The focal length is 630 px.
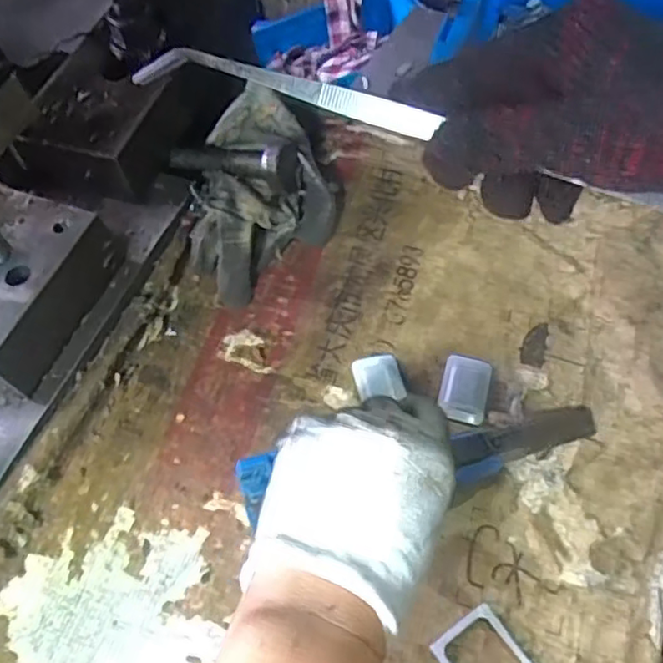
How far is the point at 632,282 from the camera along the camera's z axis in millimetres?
374

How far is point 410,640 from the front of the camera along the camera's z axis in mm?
292

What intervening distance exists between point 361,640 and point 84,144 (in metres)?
0.315

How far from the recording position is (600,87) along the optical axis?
0.247m

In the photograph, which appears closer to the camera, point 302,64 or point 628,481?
point 628,481

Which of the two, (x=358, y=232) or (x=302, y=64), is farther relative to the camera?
(x=302, y=64)

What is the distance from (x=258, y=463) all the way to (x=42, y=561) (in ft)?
0.445

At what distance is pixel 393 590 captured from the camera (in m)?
0.226

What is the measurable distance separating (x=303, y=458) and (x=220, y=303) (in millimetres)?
156

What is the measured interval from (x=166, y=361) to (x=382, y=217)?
166mm

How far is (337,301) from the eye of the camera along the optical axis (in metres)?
0.384

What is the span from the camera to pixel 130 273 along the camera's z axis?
379mm

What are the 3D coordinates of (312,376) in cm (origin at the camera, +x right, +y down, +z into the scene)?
(-1.1, 2.6, 36.1)

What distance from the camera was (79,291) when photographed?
35.6 centimetres

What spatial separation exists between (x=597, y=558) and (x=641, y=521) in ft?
0.105

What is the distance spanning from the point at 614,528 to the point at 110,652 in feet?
0.835

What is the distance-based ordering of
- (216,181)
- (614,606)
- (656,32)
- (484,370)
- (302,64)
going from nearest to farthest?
(656,32)
(614,606)
(484,370)
(216,181)
(302,64)

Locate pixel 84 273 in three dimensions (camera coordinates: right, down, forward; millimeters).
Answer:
(-141, -33, 356)

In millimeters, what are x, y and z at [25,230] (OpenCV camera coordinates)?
(-170, -56, 348)

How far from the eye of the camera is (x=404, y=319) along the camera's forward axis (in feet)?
1.242

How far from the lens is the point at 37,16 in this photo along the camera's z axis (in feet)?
6.191

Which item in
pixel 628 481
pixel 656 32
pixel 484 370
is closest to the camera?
pixel 656 32
